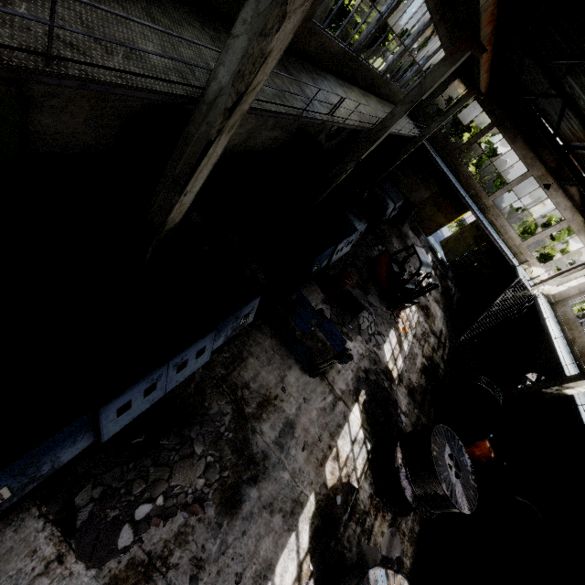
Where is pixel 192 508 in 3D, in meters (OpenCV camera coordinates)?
(-1.82, 3.92, 5.30)

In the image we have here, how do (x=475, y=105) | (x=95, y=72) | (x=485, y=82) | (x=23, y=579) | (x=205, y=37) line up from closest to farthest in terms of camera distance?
(x=95, y=72), (x=23, y=579), (x=205, y=37), (x=485, y=82), (x=475, y=105)

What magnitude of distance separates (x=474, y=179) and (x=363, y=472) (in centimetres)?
2162

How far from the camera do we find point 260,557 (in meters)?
5.62

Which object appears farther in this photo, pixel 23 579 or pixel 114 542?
pixel 114 542

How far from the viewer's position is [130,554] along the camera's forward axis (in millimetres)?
4527

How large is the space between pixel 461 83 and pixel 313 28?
92.7ft

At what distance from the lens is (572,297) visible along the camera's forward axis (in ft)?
67.9

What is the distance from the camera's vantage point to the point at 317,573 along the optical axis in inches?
242

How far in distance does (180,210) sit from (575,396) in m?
15.6

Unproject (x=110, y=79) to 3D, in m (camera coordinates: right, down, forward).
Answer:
(-2.06, -2.41, 3.30)

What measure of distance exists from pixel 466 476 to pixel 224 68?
35.6 feet

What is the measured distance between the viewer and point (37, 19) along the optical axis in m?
2.48

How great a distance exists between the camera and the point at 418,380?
1251 centimetres

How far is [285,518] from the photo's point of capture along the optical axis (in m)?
6.27

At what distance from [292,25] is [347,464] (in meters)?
9.26

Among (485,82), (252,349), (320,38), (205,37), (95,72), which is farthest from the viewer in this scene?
(485,82)

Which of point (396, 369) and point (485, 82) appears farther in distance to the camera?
point (485, 82)

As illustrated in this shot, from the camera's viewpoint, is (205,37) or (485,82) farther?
(485,82)

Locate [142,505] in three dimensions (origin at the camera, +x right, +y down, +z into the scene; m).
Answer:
(-2.46, 3.48, 4.79)

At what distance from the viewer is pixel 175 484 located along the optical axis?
505 centimetres

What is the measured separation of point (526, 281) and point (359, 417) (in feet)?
58.3

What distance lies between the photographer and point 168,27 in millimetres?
4738
